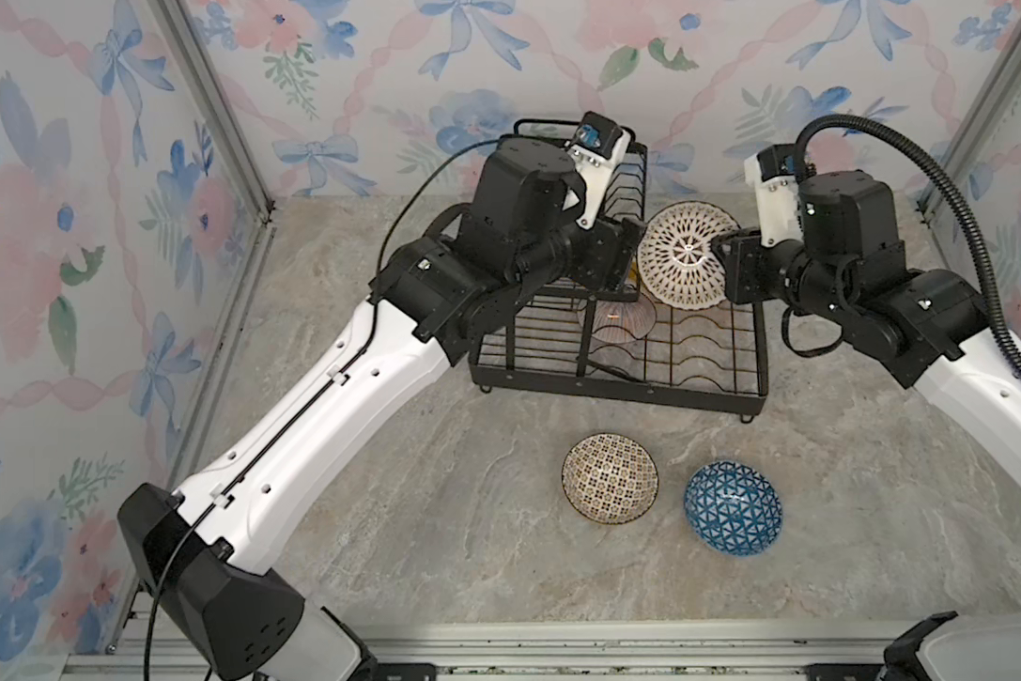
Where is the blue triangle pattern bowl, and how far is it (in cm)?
(732, 505), 88.3 cm
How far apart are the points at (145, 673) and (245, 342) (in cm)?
71.6
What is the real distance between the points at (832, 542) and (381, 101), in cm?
89.7
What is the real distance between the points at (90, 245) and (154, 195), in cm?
15.4
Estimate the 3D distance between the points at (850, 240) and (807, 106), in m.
0.648
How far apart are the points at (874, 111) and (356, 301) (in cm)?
87.7
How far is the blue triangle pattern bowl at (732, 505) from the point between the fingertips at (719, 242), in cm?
35.2
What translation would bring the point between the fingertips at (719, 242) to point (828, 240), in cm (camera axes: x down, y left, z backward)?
0.8, -4.2, 19.9
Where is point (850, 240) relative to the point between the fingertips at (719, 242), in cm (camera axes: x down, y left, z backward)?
0.9, -5.2, 21.4
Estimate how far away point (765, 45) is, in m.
1.040
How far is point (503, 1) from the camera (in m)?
0.982
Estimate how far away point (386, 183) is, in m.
1.239
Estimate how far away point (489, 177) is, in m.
0.498
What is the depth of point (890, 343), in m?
0.508
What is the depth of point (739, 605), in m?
0.822
